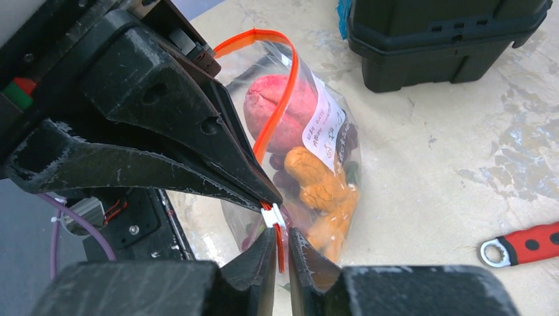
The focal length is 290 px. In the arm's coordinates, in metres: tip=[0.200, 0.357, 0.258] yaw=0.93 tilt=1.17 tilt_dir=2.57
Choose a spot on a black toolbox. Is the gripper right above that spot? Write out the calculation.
Black toolbox: pixel (424, 41)
Going straight down, the gripper lands at: (312, 267)
Offset right in the image: about 0.150 m
Offset up in the image: about 0.233 m
Image right, in the arm's axes = (cos(yaw), sin(yaw)) = (cos(0.93), sin(0.93)) = (0.598, 0.802)
Image up, in the arm's axes = (-sin(yaw), cos(yaw)) = (-0.802, 0.598)
Move = offset right * image right + offset up * image up = 0.150 * (0.598, 0.802) + 0.233 * (-0.802, 0.598) = (-0.097, 0.260) m
New position = tip + move = (0.200, 0.357) + (-0.097, 0.260) = (0.103, 0.617) m
Distance to move = sqrt((-0.097)^2 + 0.260^2) = 0.278 m
Lined up (within 0.02 m)? 0.278 >= 0.02, so no
